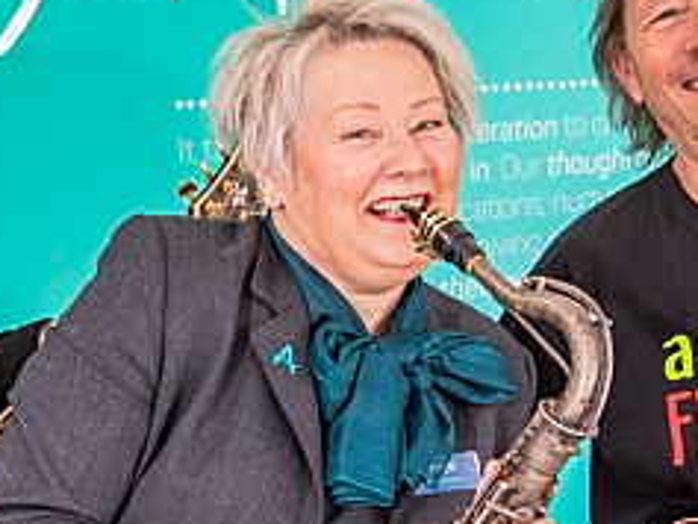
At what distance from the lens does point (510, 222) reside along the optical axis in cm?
413

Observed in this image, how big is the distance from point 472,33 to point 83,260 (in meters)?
1.25

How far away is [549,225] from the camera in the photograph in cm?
420

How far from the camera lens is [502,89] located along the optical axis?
13.6ft

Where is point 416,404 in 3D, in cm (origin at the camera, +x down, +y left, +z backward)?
(16, -8, -171)

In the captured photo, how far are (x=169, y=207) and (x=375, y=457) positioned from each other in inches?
80.0

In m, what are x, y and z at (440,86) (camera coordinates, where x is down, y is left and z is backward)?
(-0.20, -0.11, -1.79)

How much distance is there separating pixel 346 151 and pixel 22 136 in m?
1.84

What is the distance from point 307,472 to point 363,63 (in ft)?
1.51

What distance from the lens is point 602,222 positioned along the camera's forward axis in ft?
7.19

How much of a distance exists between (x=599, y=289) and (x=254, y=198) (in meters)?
0.50

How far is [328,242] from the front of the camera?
172 cm

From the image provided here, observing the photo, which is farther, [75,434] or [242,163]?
[242,163]

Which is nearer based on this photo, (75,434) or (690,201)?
(75,434)

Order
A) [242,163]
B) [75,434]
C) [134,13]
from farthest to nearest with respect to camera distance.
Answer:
[134,13]
[242,163]
[75,434]

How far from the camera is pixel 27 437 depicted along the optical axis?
5.20 feet

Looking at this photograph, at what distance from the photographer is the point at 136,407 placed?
1.60 meters

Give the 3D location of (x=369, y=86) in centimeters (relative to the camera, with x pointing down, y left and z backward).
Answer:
(-19, -2, -171)

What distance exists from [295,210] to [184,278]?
16 centimetres

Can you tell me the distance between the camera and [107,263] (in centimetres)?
168

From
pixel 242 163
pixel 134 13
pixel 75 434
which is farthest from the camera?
pixel 134 13

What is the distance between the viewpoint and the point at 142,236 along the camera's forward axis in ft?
5.53
